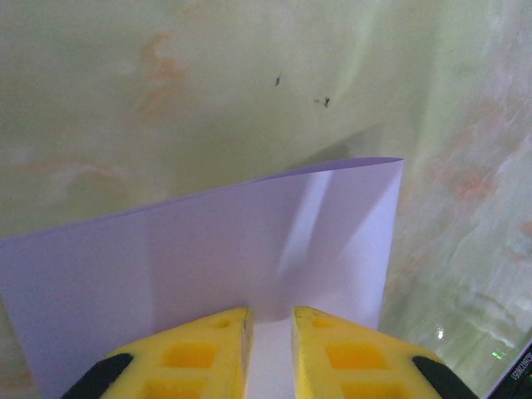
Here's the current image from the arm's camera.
Tell me the end-effector-frame translation to the paper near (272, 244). 0.1 centimetres right, 2.0 centimetres up, 0.1 centimetres forward
